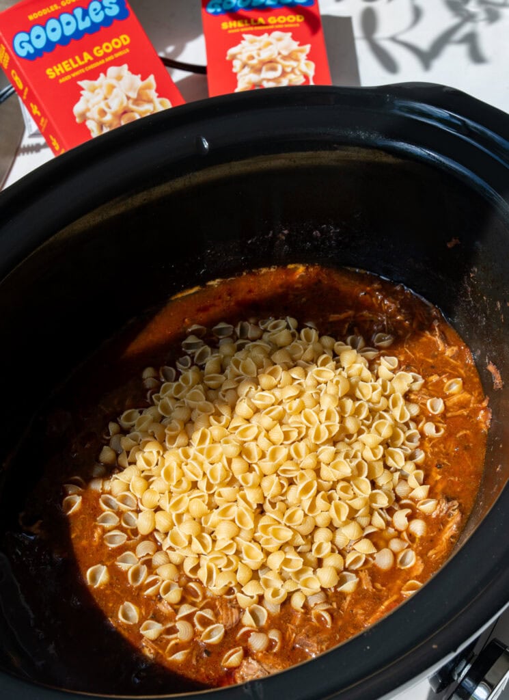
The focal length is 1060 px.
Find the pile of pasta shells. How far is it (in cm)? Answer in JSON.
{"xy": [262, 472], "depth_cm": 54.0}
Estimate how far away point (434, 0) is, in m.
0.744
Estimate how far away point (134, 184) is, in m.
0.525
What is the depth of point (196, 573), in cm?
52.8
